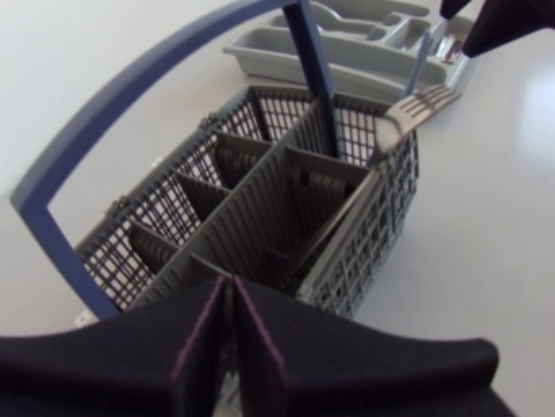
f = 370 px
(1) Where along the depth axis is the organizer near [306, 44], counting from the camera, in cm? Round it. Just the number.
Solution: 24
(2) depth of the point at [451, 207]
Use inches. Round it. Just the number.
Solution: 13
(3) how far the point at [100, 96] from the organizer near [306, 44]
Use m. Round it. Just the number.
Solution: 0.15
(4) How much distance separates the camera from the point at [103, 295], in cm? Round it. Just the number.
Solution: 15
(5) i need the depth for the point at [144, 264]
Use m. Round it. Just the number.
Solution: 0.25
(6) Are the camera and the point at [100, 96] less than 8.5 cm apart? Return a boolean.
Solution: False
